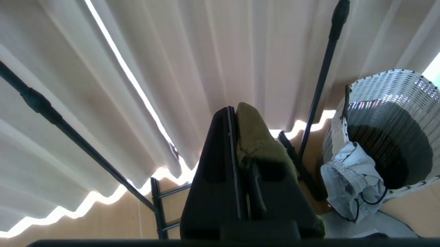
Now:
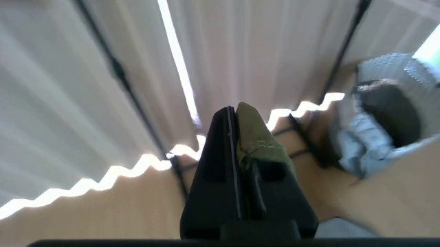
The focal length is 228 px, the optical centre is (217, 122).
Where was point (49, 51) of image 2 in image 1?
out of view
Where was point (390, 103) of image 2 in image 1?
[393, 125]
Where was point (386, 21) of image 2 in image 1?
[383, 34]
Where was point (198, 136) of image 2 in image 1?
[177, 160]
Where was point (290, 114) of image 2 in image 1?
[279, 136]
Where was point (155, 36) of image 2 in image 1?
[103, 58]
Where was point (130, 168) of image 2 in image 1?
[106, 193]
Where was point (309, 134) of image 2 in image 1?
[301, 158]
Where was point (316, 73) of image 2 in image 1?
[306, 92]
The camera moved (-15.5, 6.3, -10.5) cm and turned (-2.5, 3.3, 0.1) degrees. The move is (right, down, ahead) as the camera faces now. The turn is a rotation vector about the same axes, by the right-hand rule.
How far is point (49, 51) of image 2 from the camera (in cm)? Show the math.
In image 1: out of view, so can't triangulate
Estimated depth ≈ 62.8 cm
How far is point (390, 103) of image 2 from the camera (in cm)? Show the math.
In image 1: (393, 125)
Lens distortion: small
With the camera's turn undone = (393, 125) rotated by (2.5, -3.3, -0.1) degrees = (373, 115)
Shift in x = 373 − 390 = -17 px
Pixels from centre = 373 − 217 = 156 px
Depth = (focal length × move right − pixels from centre × move ahead) / shift = (228 × (-15.5) − 156 × (-10.5)) / (-17) = (-3534 − (-1638)) / (-17) = -1896 / (-17) = 111.5 cm
